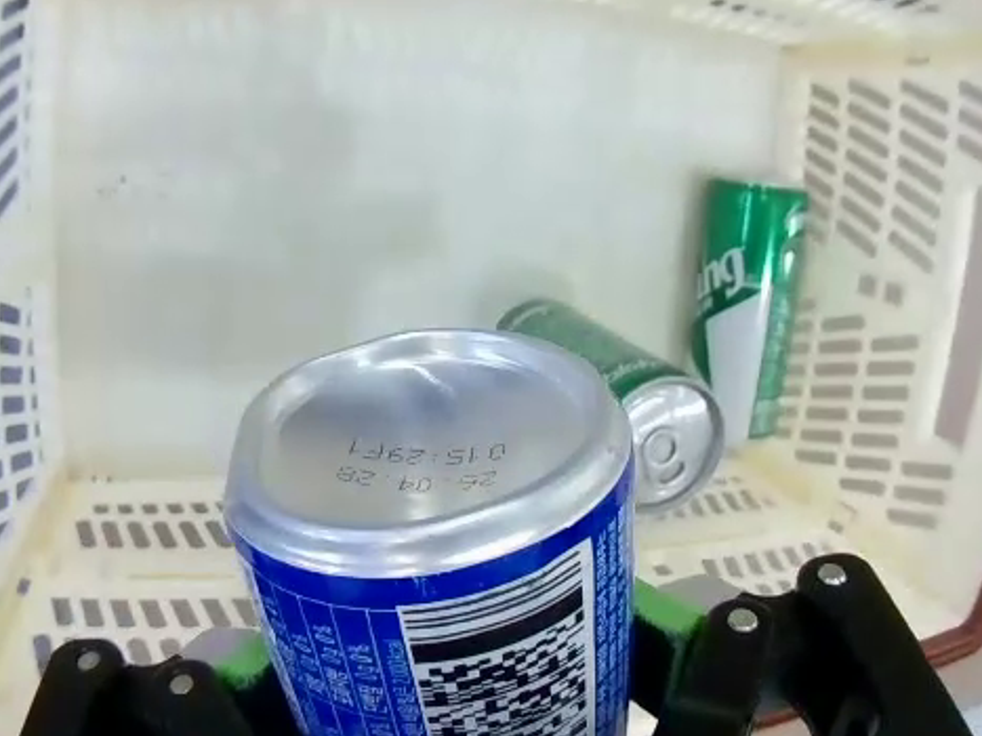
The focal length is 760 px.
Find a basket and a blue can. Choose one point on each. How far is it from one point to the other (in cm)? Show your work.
Basket: pixel (165, 112), depth ≈ 31.5 cm
Blue can: pixel (432, 482), depth ≈ 9.0 cm
Difference across the image ≈ 16.3 cm
Depth difference = 31.5 − 9.0 = 22.5 cm
Straight-line distance = √(difference across the image² + depth difference²) = √(16.3² + 22.5²) = 27.8 cm
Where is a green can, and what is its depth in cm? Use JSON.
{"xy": [669, 406], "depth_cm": 25.2}
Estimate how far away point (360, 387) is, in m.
0.108
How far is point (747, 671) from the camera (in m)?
0.088
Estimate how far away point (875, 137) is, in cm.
30.5
